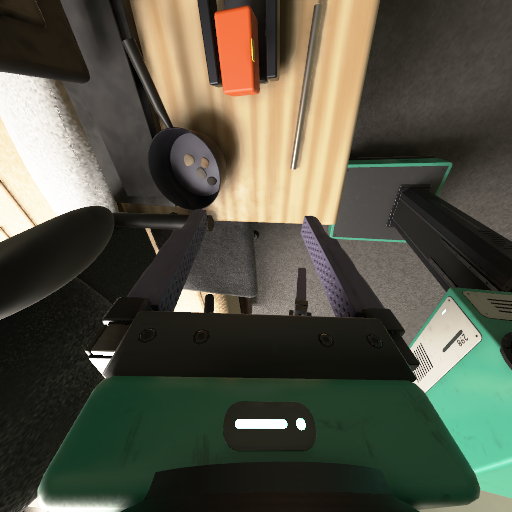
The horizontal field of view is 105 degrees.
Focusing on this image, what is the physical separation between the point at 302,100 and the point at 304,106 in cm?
1.1

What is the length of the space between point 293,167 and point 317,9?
0.250m

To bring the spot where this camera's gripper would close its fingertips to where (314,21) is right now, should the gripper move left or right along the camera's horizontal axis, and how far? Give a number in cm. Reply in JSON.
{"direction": "right", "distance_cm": 10.2}

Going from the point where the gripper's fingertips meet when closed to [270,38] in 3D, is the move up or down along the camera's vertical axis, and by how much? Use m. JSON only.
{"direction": "up", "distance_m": 0.336}

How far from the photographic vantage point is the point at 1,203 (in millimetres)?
1091

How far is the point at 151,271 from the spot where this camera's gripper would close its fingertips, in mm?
96

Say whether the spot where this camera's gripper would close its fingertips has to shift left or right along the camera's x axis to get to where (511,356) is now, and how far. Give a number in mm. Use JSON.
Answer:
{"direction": "right", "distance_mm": 321}

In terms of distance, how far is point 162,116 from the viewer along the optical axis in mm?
408

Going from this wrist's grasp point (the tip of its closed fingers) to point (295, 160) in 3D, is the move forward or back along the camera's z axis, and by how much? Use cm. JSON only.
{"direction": "forward", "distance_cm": 30.2}

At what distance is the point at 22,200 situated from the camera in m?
1.043

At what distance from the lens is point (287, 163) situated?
1.602 feet

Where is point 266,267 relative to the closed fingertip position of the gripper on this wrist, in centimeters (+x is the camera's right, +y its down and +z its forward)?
(9.0, 12.8, 149.0)

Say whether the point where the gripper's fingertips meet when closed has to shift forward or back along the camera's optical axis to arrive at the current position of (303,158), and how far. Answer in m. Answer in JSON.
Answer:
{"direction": "forward", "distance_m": 0.309}

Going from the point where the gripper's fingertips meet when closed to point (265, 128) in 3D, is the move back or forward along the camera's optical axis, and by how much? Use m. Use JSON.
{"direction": "forward", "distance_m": 0.290}

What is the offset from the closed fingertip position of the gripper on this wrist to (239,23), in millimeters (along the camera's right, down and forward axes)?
(-25, -329, 133)

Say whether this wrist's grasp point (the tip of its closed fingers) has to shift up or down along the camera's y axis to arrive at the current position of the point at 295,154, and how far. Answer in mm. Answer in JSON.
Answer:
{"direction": "up", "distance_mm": 212}

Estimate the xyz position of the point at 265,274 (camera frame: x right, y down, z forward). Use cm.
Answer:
(8.4, 16.3, 170.4)

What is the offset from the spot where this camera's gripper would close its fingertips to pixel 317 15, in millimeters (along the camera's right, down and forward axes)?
(106, -384, 167)

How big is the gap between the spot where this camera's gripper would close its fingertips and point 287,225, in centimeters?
126.1
